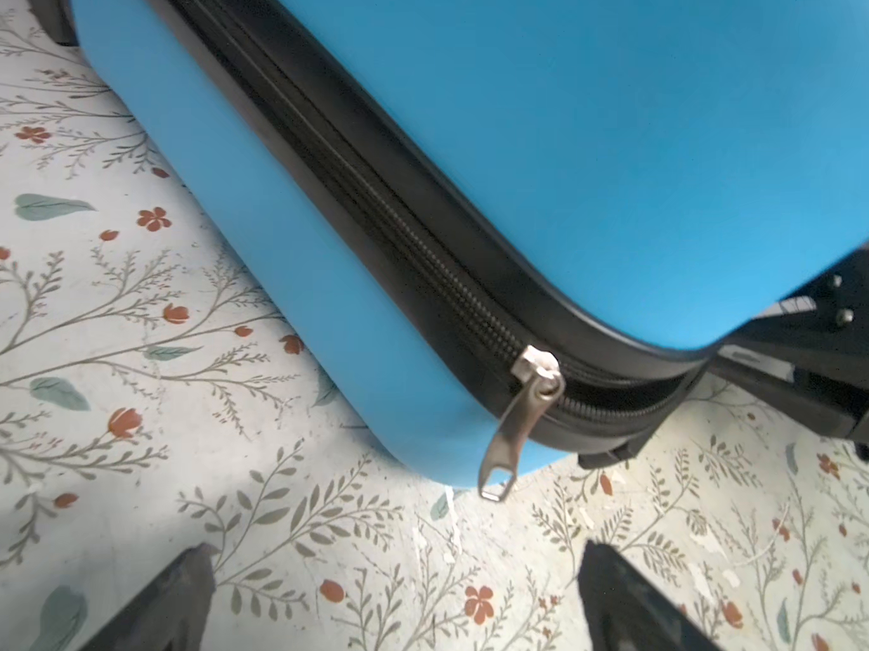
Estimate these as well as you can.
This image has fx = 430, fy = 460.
> Poking the wheel seen at column 49, row 7 so it drifts toward the zipper slider seen at column 536, row 369: left or right side, as the camera sees it?
left
> In a horizontally flipped copy of this photo, which side of the zipper slider seen at column 536, row 369 would the wheel seen at column 49, row 7 be on: left or right?
right
> Is `depth(the wheel seen at column 49, row 7) - depth(the zipper slider seen at column 536, row 369)` negative or positive?
positive
